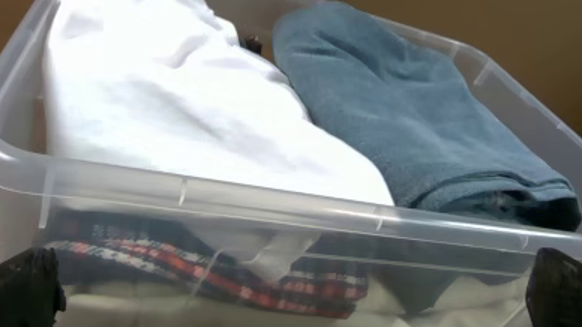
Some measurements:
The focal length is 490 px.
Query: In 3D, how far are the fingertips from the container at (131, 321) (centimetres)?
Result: Estimated at 15.7 centimetres.
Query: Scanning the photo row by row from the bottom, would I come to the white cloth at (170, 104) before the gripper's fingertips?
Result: No.
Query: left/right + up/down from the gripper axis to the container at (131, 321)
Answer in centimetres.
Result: Aligning the claw with the container at (131, 321) in the gripper's frame takes 7.5 centimetres left and 11.3 centimetres down.
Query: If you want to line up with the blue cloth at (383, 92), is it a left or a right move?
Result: I'd say right.
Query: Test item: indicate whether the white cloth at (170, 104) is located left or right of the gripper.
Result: I'm going with left.
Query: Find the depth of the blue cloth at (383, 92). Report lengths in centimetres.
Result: It's 34.5 centimetres away.
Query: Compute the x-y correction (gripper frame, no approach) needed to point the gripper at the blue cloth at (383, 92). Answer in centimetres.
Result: Move the gripper 5.9 centimetres right and 7.5 centimetres down.
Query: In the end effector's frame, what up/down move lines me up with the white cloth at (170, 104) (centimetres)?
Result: Move 3.0 centimetres down.
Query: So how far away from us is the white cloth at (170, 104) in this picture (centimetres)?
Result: Around 22.8 centimetres.
